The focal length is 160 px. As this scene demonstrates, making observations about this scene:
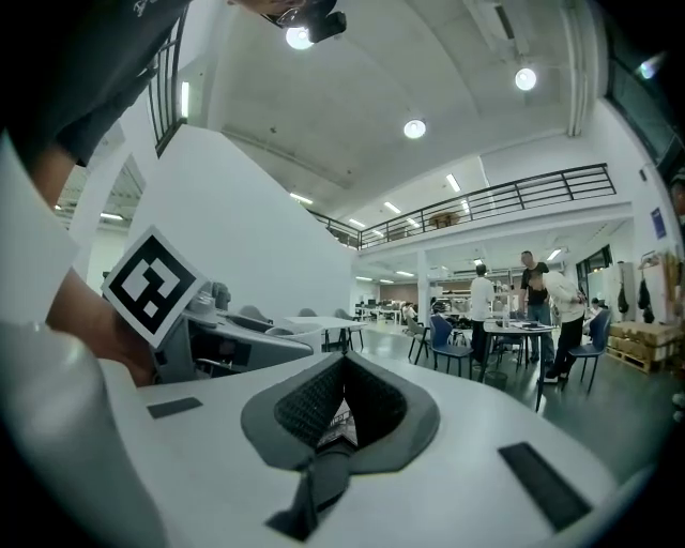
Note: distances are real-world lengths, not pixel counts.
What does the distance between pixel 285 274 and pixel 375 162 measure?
5188 millimetres

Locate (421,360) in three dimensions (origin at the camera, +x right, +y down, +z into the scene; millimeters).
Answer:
(1281, 1450, 2358)

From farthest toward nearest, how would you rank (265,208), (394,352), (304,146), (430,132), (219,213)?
(304,146) → (430,132) → (394,352) → (265,208) → (219,213)

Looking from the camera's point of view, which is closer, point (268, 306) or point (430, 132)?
point (268, 306)

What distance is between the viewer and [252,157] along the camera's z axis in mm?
4775

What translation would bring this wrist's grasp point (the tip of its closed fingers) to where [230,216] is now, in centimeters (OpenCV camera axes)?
(-166.2, -88.3, 193.0)

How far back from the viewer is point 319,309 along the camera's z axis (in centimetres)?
293.2

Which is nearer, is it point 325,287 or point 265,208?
point 265,208

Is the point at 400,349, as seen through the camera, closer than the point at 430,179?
Yes

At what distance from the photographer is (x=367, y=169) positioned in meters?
5.501

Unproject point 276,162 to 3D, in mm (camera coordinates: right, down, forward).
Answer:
(-2505, -4132, 5099)

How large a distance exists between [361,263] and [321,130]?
15.112 feet

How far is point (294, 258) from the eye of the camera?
106.04 inches

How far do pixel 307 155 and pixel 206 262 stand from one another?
17.135ft

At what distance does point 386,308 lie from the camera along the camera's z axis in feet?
24.348

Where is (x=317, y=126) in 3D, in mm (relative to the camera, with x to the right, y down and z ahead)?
(-811, -4457, 3918)

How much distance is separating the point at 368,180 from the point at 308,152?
94.66 inches

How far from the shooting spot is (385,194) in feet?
17.494

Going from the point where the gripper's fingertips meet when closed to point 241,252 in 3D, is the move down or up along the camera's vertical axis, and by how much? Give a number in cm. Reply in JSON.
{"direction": "up", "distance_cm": 35.8}

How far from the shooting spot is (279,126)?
12.629 feet

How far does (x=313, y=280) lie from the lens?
2901mm

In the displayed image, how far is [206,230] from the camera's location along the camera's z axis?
180.5cm

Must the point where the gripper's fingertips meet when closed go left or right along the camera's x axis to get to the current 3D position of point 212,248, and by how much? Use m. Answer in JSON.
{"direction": "left", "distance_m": 1.798}

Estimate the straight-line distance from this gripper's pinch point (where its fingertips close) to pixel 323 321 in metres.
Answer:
1.688

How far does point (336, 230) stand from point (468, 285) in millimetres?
5800

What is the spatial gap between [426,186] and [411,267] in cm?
321.0

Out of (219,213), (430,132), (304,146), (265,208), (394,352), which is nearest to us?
(219,213)
